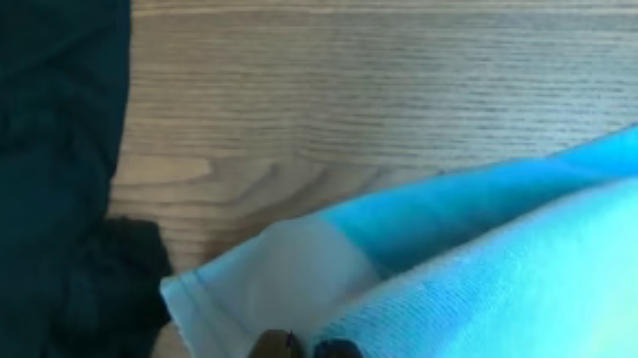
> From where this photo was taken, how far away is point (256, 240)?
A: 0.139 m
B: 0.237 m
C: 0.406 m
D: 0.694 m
C
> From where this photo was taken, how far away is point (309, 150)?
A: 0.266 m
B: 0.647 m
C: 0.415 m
C
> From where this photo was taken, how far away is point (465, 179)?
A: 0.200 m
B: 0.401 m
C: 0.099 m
B
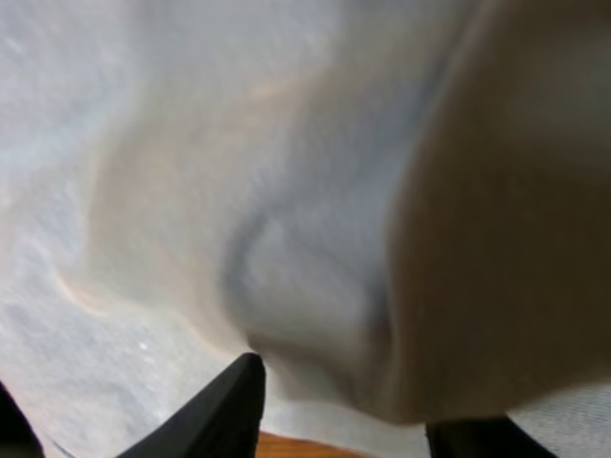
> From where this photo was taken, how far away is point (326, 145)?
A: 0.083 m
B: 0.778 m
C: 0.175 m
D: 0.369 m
A
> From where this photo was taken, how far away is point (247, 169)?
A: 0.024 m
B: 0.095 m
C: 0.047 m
B
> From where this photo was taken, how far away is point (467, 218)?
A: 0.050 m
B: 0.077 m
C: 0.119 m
B
